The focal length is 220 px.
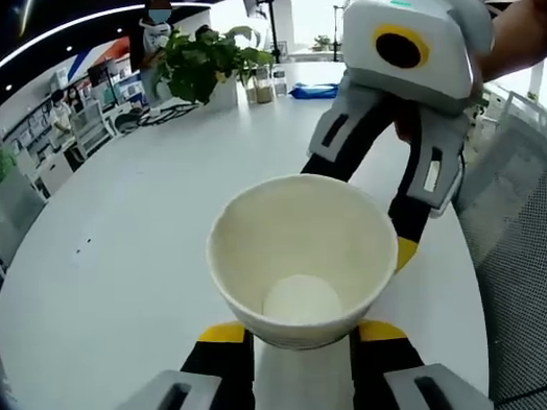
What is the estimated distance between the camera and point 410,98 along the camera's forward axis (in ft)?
0.330

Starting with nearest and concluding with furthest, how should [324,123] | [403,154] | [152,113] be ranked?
[324,123] < [403,154] < [152,113]

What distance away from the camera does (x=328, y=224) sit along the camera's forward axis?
10.7 cm

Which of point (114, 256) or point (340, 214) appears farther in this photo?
point (114, 256)

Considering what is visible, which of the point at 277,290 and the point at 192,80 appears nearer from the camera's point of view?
the point at 277,290

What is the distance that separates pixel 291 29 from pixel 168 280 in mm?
5749

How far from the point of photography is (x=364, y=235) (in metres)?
0.093

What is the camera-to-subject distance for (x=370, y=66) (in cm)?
9.4

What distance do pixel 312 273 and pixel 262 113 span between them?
1.799ft

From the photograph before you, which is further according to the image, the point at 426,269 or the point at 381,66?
the point at 426,269

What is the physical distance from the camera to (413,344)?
13.5cm

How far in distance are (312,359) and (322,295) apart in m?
0.087

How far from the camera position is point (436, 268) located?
18.2 cm

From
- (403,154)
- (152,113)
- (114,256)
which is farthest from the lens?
(152,113)

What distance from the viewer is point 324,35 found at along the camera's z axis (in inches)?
126.36

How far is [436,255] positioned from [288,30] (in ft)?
18.766

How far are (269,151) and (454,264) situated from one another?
1.131ft

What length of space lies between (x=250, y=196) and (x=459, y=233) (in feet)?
0.886

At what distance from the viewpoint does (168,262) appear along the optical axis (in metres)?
0.245

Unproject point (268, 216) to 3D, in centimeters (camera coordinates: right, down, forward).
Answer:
(-0.2, 0.6, 10.7)

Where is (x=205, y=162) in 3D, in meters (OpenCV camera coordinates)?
(-0.134, -0.084, 0.411)

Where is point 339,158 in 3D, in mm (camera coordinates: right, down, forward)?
(39, -29, 127)

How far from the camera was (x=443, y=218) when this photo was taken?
227 mm
